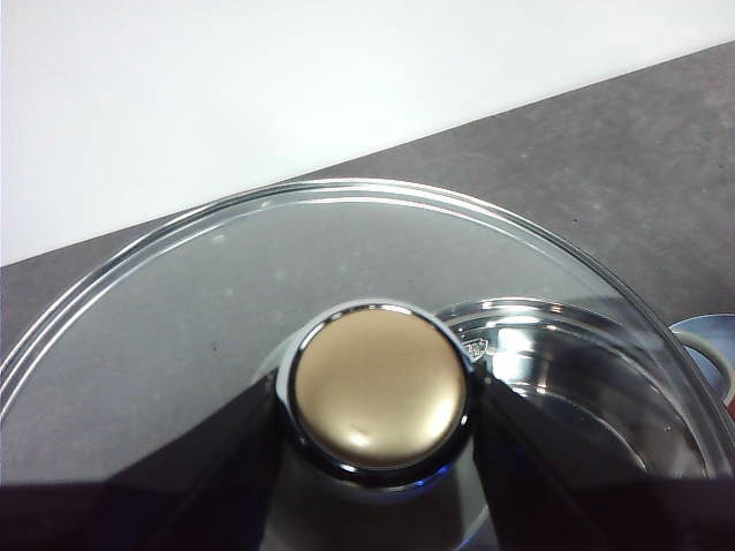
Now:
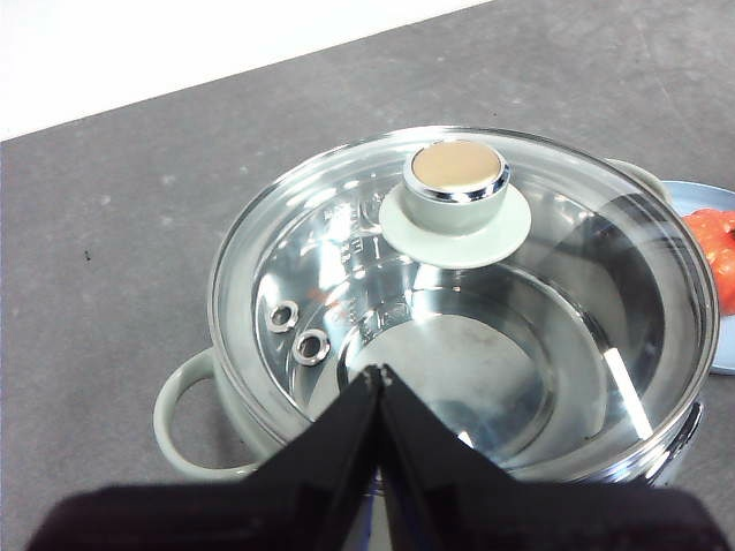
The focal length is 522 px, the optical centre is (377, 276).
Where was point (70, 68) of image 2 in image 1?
[201, 166]
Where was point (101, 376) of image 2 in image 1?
hidden
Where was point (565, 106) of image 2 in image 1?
[645, 215]
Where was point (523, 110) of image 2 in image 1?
[603, 216]
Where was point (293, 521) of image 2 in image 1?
on the gripper
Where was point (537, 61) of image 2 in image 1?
[619, 162]
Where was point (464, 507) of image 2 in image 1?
on the gripper
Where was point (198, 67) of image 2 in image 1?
[305, 160]
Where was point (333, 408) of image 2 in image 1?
on the gripper
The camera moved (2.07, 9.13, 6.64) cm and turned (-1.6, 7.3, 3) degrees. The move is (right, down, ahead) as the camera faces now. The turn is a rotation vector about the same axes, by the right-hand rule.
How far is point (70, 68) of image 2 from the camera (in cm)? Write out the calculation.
In image 1: (201, 166)
Lens distortion: small
Corrected for the turn = (201, 166) rotated by (1.6, -7.3, -3) degrees = (115, 156)
Disparity in y = 156 − 68 = 88 px
Pixels from centre = 156 − 276 = -120 px
Depth = (focal length × move down − pixels from centre × move ahead) / disparity = (522 × 9.13 − (-120) × 6.64) / 88 = (4765.86 − (-796.8)) / 88 = 5562.66 / 88 = 63.2 cm
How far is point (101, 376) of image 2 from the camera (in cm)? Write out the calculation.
In image 1: hidden, so can't triangulate
Depth by eye ≈ 39.7 cm
